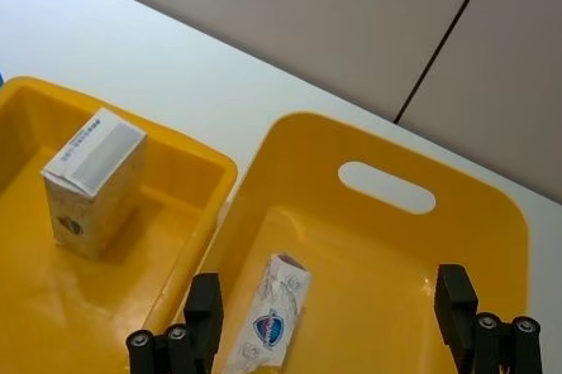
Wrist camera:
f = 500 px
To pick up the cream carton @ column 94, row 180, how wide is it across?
Roughly 51 mm.

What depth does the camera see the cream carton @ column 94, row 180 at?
Roughly 293 mm.

